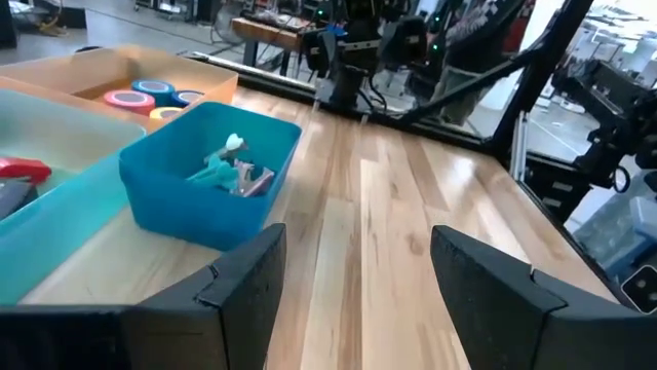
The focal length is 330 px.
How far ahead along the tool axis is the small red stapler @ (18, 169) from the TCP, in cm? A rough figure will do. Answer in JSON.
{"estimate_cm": 18}
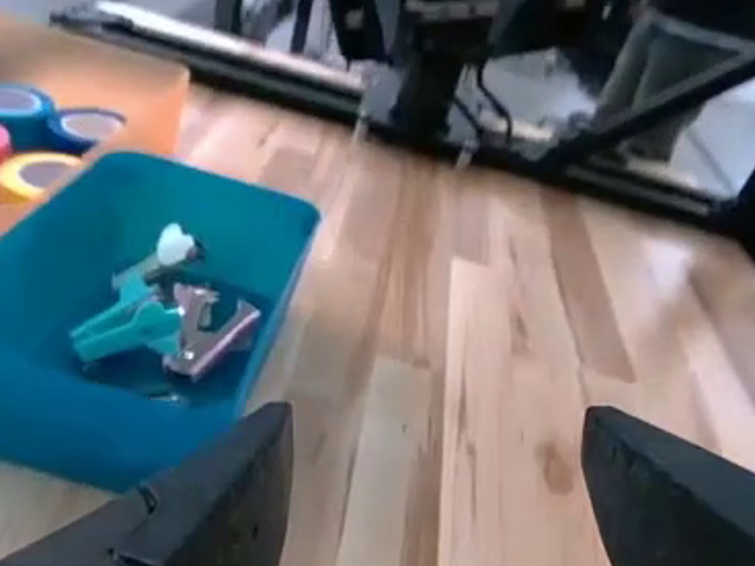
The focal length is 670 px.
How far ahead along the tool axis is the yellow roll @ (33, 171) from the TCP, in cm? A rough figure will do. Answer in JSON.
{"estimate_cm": 33}
